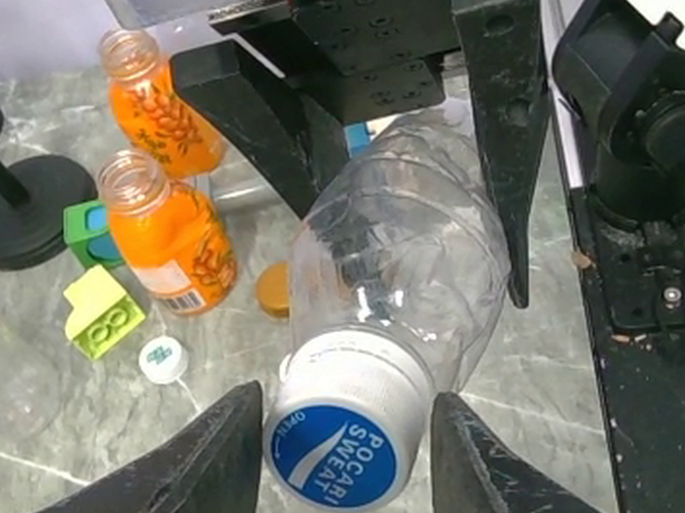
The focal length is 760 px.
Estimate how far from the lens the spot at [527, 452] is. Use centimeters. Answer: 41.3 cm
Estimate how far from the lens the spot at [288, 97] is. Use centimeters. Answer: 22.9 cm
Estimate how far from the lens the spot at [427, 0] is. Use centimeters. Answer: 20.1 cm
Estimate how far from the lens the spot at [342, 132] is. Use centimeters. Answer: 27.4 cm
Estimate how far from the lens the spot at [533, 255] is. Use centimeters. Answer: 49.1 cm
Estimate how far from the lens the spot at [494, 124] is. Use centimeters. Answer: 21.7 cm
